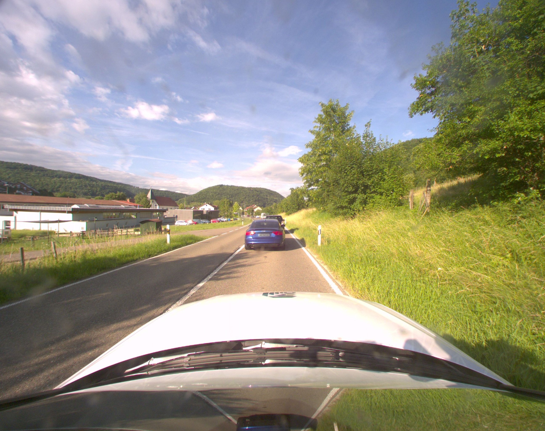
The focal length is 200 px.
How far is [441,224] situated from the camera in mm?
6741

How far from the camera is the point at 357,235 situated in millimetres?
9334

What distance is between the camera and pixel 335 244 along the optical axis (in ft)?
28.9

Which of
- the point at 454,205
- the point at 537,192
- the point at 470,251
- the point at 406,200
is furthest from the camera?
the point at 406,200

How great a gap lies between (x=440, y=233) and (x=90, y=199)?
319 feet

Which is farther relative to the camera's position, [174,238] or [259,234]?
[174,238]

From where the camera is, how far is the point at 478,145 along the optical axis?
5139mm

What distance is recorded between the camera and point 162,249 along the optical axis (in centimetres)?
884

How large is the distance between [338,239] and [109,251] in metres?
9.80

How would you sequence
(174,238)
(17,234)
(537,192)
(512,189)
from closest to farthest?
(537,192)
(512,189)
(174,238)
(17,234)

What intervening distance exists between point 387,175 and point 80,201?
85.7 metres

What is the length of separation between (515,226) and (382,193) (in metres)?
12.2

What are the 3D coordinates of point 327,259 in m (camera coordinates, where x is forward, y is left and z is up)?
(6.69, -1.68, -1.46)

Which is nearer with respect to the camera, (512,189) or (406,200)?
(512,189)

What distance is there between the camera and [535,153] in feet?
18.5

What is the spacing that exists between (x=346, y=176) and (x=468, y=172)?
28.8ft

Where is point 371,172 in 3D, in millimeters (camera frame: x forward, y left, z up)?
(16314, -7571, 3282)

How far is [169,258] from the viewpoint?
744 centimetres

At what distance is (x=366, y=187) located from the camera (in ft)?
55.0

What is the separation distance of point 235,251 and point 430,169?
301 inches

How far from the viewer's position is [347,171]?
16733 millimetres

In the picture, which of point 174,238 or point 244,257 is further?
point 174,238

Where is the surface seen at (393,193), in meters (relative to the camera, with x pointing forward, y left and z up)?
(15.29, -8.76, 1.52)
